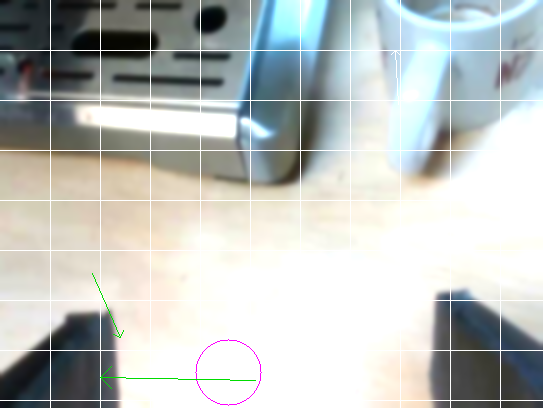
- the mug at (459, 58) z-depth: 26.8 cm
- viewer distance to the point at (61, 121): 34.1 cm
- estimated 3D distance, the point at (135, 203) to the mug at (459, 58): 20.7 cm
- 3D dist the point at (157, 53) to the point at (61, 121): 6.8 cm
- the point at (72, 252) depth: 36.5 cm
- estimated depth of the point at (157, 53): 33.2 cm
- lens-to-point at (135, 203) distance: 36.7 cm
